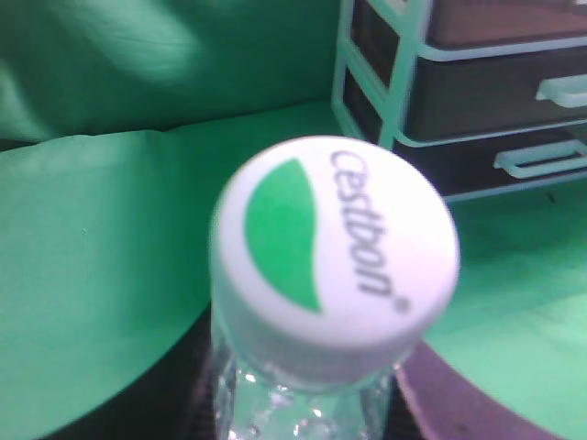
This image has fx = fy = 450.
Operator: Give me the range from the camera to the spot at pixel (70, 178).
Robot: 55.1 centimeters
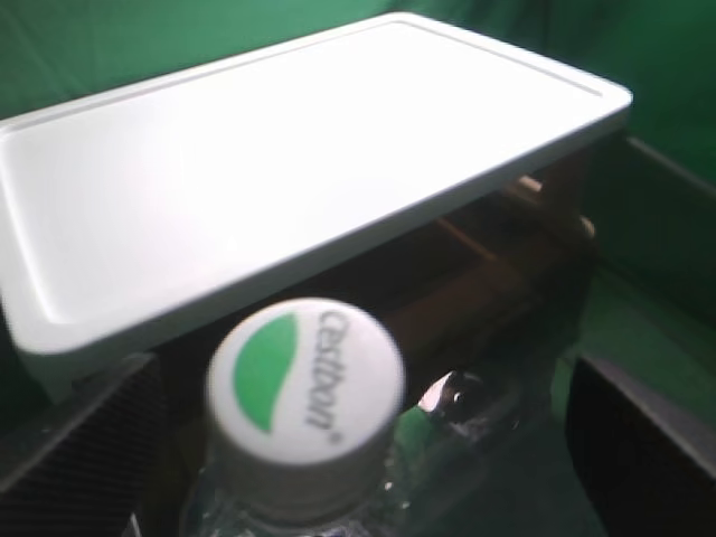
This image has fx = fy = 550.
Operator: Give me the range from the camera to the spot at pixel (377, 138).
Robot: 31.6 centimeters
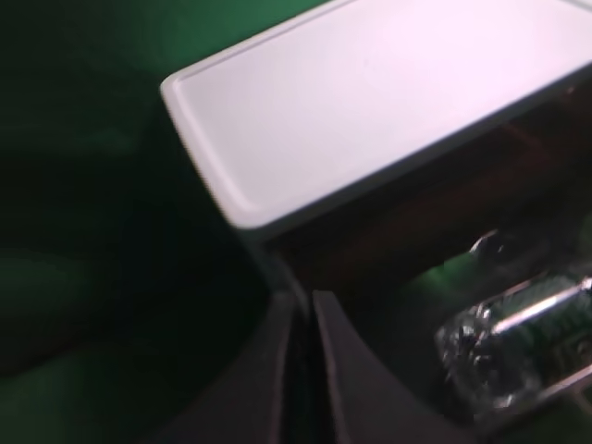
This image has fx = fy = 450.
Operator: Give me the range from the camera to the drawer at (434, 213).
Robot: 37.2 centimeters
